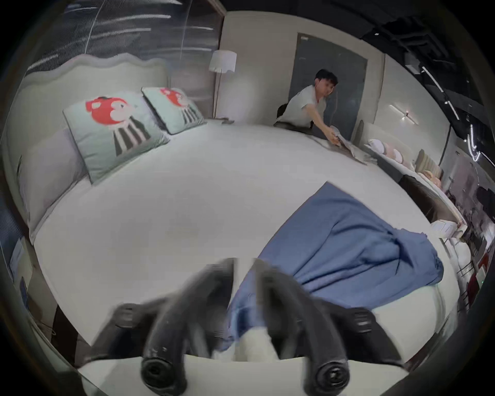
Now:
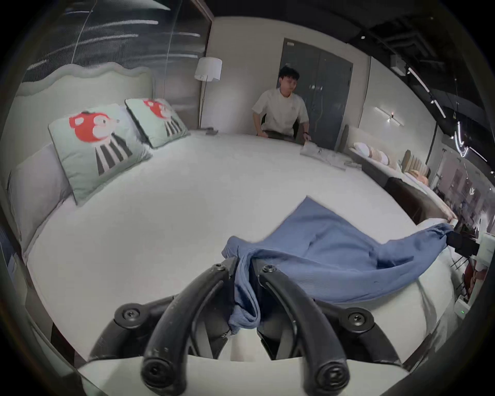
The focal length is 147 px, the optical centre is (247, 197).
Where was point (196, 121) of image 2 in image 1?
[211, 112]
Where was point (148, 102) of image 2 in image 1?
[165, 90]
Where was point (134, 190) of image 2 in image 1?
[152, 171]
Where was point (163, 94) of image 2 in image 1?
[178, 85]
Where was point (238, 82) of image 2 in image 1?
[253, 75]
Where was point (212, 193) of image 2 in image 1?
[233, 175]
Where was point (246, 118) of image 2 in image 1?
[260, 111]
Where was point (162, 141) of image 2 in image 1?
[179, 127]
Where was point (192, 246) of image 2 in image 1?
[215, 223]
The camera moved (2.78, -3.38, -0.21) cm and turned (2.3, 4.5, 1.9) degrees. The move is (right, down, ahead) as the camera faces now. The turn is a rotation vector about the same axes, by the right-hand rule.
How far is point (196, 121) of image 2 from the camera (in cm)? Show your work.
Match in image 1: (211, 112)
Lens distortion: too large to triangulate
Estimated depth ≈ 226.6 cm
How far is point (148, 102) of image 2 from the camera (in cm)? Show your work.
Match in image 1: (165, 90)
Lens distortion: too large to triangulate
Estimated depth ≈ 66.3 cm
